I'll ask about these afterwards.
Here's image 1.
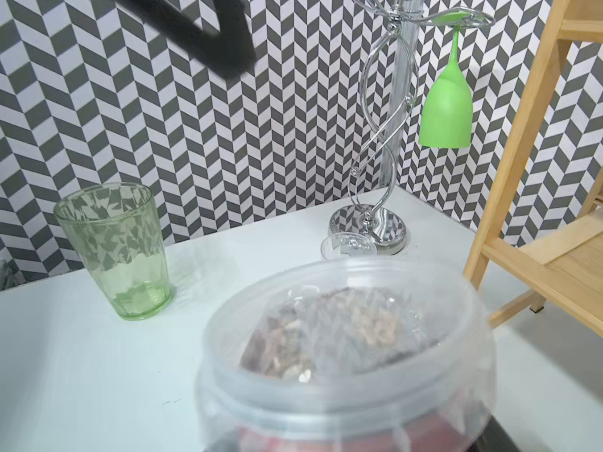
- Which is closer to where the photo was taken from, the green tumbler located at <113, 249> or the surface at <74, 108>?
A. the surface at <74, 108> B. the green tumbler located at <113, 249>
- B
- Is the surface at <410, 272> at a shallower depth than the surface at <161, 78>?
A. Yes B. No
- A
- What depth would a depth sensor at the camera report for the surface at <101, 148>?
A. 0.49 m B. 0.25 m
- A
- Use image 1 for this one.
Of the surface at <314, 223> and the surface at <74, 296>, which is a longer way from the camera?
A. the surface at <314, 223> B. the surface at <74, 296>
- A
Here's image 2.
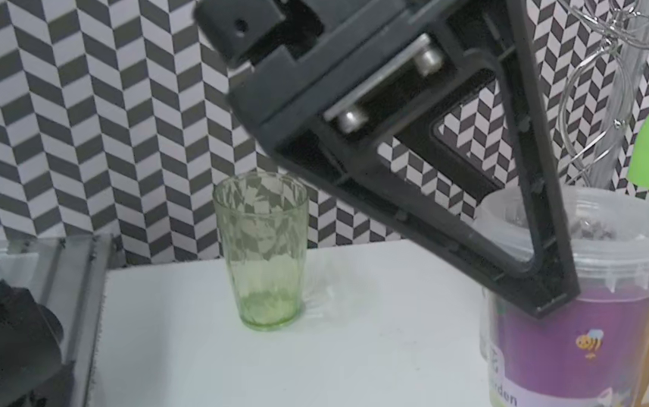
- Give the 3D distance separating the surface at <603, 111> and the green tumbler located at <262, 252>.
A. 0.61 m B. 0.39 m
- A
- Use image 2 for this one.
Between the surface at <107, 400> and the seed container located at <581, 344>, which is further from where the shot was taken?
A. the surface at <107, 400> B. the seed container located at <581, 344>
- A
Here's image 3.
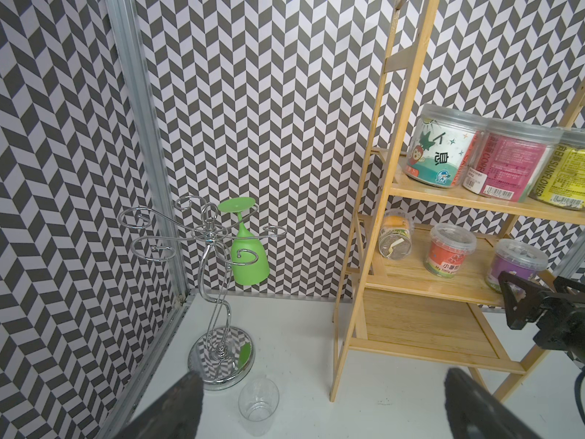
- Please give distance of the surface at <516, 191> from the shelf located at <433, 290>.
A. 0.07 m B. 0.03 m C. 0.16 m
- C
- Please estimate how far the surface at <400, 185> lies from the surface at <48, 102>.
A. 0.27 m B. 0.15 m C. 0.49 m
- C
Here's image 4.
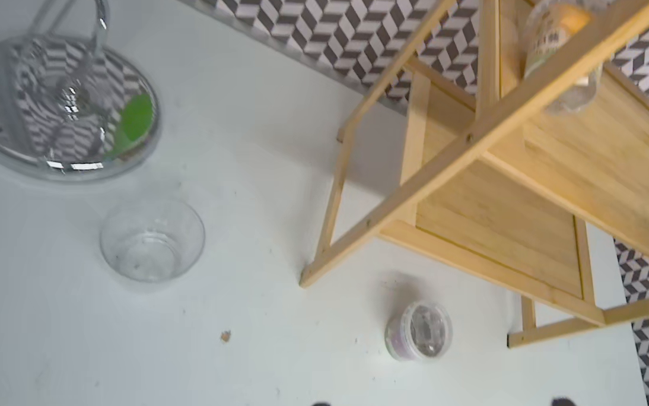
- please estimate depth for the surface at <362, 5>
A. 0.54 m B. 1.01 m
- A
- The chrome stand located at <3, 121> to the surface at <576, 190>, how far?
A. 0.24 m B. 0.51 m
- B
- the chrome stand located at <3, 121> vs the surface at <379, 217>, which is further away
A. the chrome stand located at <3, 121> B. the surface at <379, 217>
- A
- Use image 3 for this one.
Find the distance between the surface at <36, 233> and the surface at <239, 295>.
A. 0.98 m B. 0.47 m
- B
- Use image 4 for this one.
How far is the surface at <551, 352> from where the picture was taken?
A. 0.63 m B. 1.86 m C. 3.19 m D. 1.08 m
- A
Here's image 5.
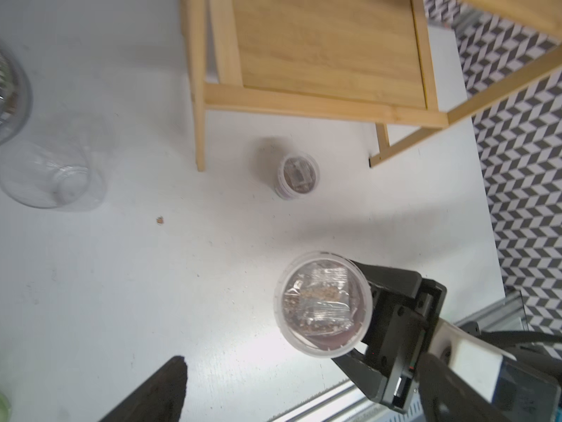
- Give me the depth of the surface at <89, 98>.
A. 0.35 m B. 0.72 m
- A
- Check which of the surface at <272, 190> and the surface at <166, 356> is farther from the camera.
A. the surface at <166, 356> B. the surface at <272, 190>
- B
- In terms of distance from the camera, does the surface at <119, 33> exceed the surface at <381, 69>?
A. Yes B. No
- A
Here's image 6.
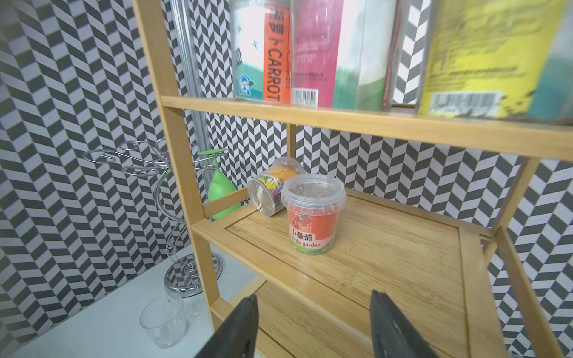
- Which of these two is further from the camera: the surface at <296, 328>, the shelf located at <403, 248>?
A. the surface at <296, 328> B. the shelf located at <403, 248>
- A
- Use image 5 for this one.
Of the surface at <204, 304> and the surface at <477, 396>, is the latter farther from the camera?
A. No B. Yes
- A
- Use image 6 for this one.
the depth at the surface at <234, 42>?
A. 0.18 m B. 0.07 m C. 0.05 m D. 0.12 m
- A
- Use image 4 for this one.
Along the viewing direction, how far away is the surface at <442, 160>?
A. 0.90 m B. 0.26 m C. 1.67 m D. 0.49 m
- B
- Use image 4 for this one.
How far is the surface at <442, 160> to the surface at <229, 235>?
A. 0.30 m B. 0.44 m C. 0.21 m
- A
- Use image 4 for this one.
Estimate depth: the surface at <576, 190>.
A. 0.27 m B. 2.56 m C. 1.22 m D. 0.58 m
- A
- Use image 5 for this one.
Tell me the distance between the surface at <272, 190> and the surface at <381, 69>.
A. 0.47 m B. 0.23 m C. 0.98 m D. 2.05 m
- B
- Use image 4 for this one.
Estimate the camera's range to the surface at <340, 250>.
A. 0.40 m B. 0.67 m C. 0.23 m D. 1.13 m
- A
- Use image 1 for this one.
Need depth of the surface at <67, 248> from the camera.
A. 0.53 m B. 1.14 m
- A
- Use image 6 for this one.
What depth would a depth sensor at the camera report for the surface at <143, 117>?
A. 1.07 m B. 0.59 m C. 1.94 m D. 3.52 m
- B
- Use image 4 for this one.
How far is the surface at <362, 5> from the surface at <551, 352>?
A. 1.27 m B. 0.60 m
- B
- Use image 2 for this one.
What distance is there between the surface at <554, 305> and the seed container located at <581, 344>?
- 0.02 m.
